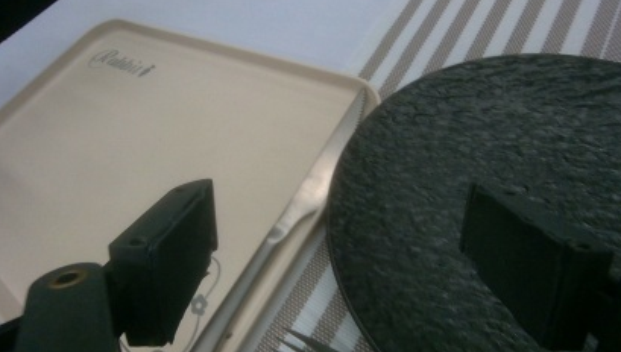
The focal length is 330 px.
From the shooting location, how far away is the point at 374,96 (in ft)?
0.76

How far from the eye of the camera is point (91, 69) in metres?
0.36

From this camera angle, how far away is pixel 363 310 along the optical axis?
0.16m

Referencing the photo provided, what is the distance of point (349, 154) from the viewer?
200mm

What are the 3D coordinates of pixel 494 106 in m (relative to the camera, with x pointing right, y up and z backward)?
(0.113, 0.043, -0.203)

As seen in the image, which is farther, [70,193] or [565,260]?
[70,193]

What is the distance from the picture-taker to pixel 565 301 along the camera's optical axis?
0.07 m

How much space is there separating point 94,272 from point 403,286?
139mm

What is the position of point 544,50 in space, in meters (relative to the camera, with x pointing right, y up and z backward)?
(0.166, 0.089, -0.233)

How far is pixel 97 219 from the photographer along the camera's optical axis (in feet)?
0.83

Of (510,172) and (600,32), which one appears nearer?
(510,172)

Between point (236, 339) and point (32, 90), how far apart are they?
36.4cm

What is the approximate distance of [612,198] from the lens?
0.545 ft

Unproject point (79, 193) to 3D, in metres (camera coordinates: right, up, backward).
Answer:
(-0.191, -0.014, -0.270)

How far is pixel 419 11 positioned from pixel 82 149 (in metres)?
0.32

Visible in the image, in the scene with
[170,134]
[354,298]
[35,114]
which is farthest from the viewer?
[35,114]

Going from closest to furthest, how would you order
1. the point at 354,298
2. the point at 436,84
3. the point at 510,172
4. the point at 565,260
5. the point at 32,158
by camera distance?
the point at 565,260 < the point at 354,298 < the point at 510,172 < the point at 436,84 < the point at 32,158

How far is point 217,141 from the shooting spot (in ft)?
0.86

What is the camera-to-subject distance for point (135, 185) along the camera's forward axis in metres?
0.26

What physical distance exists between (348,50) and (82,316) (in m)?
0.27

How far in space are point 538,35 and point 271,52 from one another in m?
0.21

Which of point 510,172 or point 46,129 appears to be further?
point 46,129

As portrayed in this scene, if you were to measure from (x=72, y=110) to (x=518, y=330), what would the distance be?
403 mm
